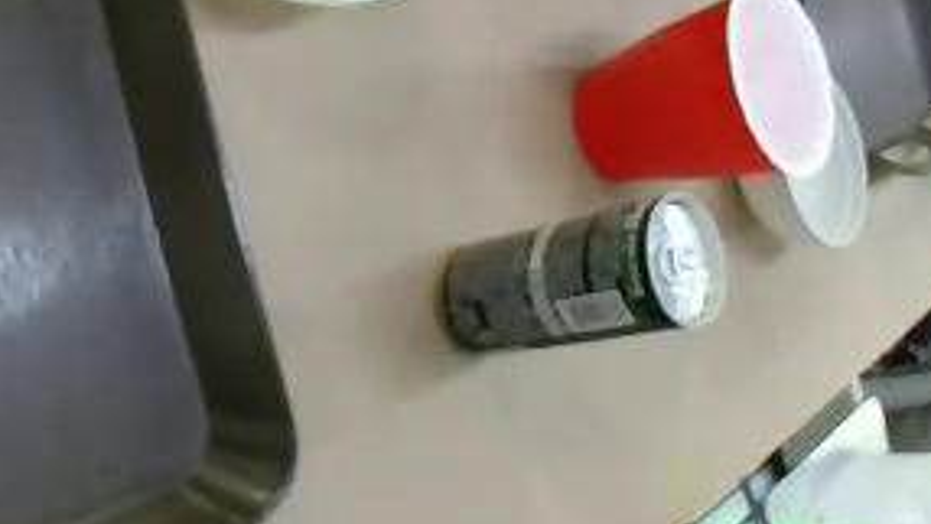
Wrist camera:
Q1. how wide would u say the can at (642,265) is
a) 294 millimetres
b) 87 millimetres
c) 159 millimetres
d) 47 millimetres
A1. d) 47 millimetres

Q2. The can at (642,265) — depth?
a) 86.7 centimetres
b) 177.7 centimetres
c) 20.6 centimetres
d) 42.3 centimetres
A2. d) 42.3 centimetres

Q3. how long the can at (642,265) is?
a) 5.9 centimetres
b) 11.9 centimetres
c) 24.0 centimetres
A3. b) 11.9 centimetres

